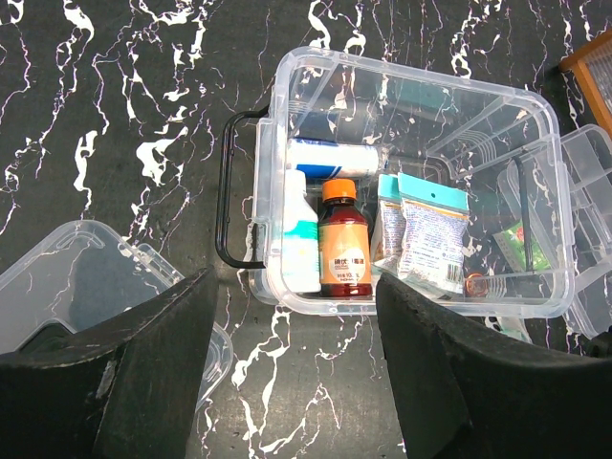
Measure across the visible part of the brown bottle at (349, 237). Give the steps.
Actual span ≈ 4.0 cm
Endpoints: (319, 239), (367, 236)
Apparent span = √((367 − 319)² + (239 − 236)²) = 48 px
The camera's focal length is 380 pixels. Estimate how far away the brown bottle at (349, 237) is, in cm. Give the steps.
Distance from the camera = focal length × actual span ÷ apparent span = 380 × 4.0 ÷ 48 = 31.7 cm
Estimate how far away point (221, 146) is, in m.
0.333
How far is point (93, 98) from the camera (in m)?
0.314
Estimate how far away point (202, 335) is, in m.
0.130
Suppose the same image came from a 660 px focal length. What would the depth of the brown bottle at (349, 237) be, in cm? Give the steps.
Distance from the camera = focal length × actual span ÷ apparent span = 660 × 4.0 ÷ 48 = 55.0 cm
